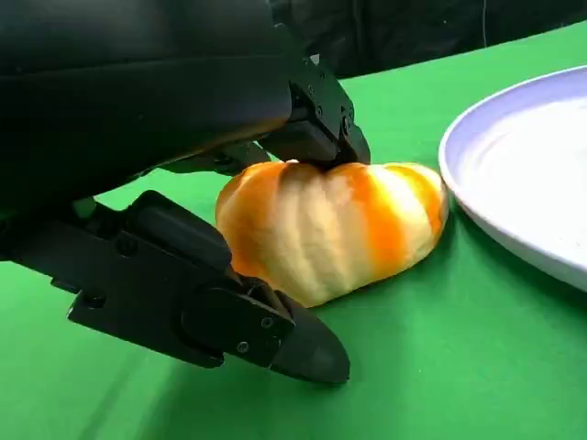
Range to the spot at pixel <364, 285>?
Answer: About 6.0 in.
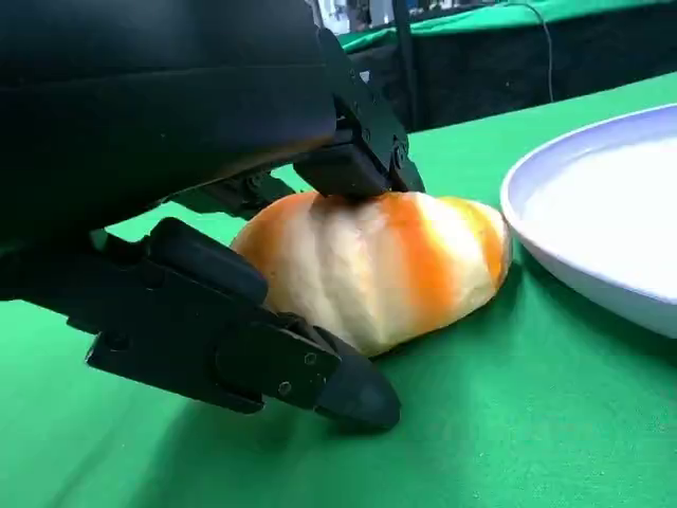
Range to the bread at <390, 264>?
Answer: About 4.7 in.
